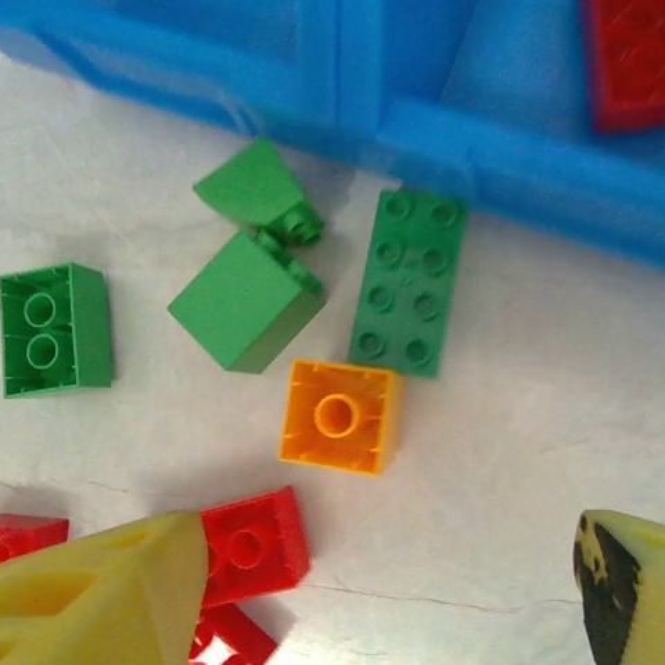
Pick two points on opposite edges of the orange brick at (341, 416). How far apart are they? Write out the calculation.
Physical size ≈ 3.1 cm
Edges: (335, 467), (348, 366)
Size in the image = √((348 - 335)² + (467 - 366)²) = 102 px
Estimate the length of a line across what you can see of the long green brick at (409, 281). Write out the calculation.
Physical size ≈ 3.1 cm
Edges: (365, 273), (452, 290)
Size in the image = √((452 - 365)² + (290 - 273)²) = 89 px
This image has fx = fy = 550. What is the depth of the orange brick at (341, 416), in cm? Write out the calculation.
Depth = focal length × physical size / size in the image = 550 × 3.1 / 102 = 16.7 cm
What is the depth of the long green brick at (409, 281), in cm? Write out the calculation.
Depth = focal length × physical size / size in the image = 550 × 3.1 / 89 = 19.2 cm
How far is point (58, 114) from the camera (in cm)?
24.0
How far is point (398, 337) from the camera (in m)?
0.188
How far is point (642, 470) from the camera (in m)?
0.189
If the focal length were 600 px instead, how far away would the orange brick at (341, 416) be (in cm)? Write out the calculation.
Depth = focal length × physical size / size in the image = 600 × 3.1 / 102 = 18.2 cm
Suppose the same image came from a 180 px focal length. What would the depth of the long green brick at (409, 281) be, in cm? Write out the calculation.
Depth = focal length × physical size / size in the image = 180 × 3.1 / 89 = 6.3 cm
